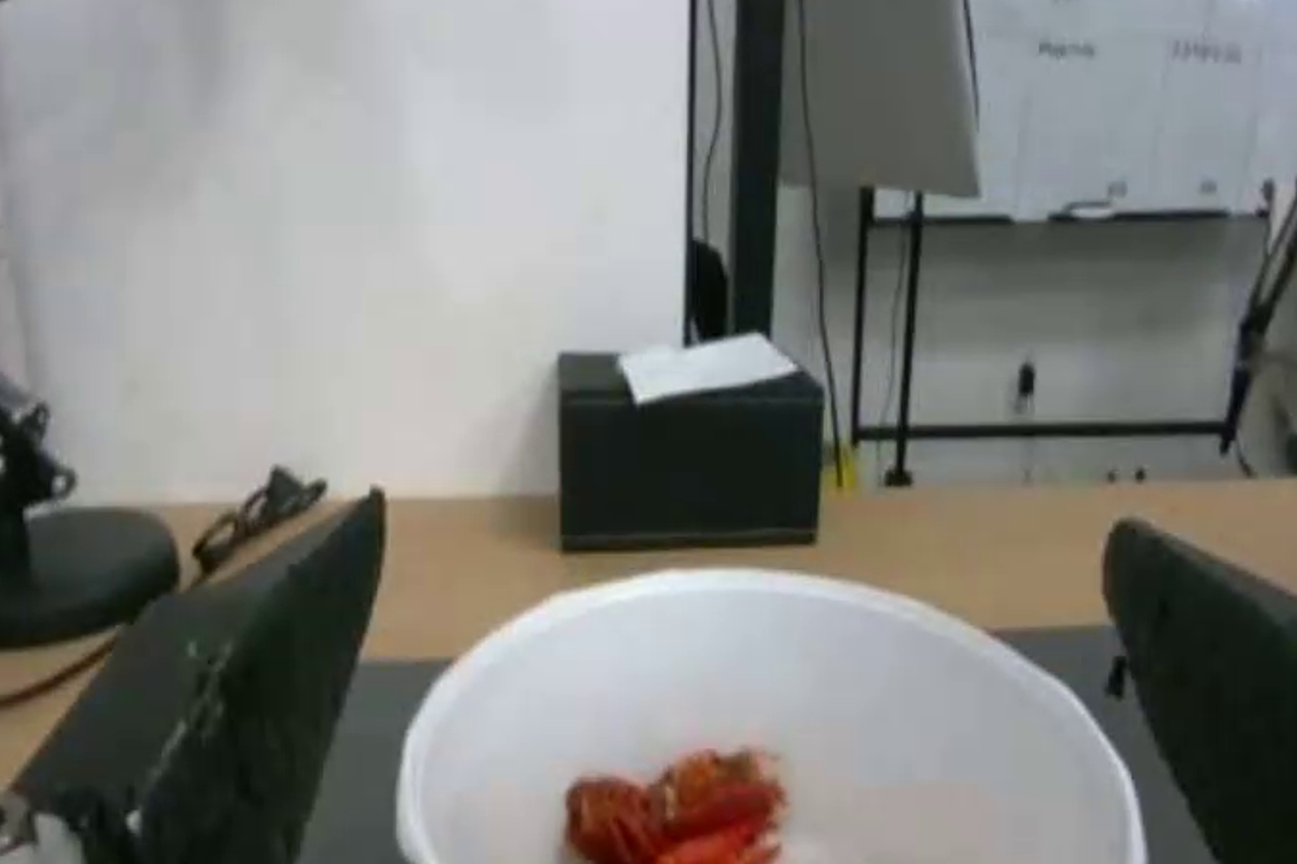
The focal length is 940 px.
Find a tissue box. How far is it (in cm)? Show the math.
Pixel: (716, 468)
Edge pixels: (560, 452), (822, 452)
Apparent size = 822 - 560 = 262 px
Physical size ≈ 19.9 cm
Depth = focal length * physical size / apparent size = 940 * 19.9 / 262 = 71.4 cm
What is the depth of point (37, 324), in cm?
76.2
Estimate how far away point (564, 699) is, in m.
0.394
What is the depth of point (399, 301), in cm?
78.7
